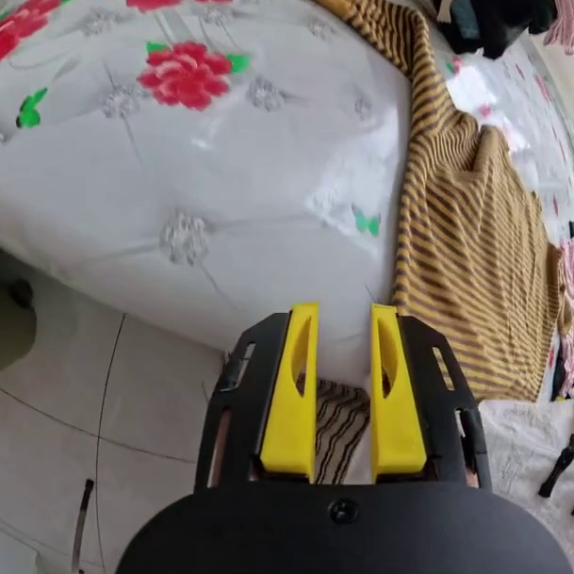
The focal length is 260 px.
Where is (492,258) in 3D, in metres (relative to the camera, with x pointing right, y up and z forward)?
(0.334, 0.054, 0.347)

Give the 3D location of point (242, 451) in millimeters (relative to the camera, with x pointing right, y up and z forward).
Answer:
(-14, -43, 63)

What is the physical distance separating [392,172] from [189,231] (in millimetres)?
229

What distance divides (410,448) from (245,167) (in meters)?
0.216

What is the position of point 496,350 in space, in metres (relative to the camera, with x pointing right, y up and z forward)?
(0.329, -0.099, 0.323)

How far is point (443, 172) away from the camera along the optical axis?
11.59 inches

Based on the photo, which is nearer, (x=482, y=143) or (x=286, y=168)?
(x=286, y=168)

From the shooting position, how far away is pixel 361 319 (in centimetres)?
24.6

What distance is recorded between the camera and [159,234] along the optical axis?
181 mm

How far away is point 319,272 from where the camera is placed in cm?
22.9

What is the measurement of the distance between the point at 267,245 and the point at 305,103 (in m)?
0.157

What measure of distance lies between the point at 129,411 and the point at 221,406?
1070 mm

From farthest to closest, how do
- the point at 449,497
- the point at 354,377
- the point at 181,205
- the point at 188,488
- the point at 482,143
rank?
the point at 188,488 > the point at 482,143 > the point at 354,377 > the point at 181,205 > the point at 449,497

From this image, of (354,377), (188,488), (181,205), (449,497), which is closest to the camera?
(449,497)

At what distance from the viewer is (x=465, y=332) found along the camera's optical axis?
297 millimetres

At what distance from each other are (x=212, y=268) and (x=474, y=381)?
349 millimetres

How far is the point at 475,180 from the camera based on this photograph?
0.320 metres

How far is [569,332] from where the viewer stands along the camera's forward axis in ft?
2.159

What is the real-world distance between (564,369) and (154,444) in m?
1.712

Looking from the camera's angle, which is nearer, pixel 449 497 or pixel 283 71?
pixel 449 497

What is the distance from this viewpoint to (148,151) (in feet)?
0.579

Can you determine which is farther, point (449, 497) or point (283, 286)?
point (283, 286)

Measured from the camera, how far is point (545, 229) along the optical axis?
0.514 meters
